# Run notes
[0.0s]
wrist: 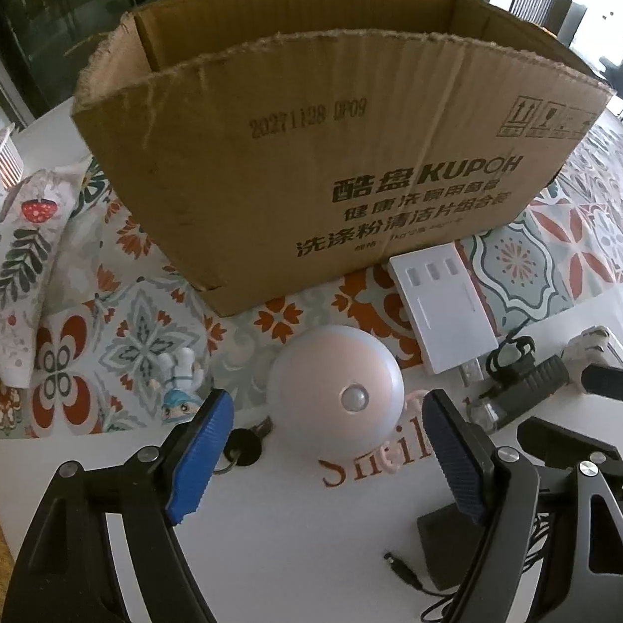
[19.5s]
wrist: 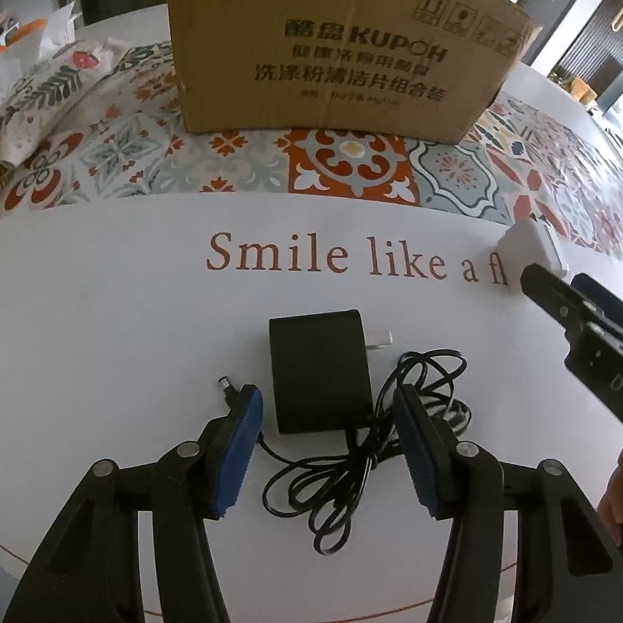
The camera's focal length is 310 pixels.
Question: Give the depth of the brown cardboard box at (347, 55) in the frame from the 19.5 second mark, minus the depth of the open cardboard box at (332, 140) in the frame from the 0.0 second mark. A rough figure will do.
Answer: 2in

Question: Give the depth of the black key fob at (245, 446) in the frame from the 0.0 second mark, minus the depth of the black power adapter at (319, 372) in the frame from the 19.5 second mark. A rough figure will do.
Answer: 1in

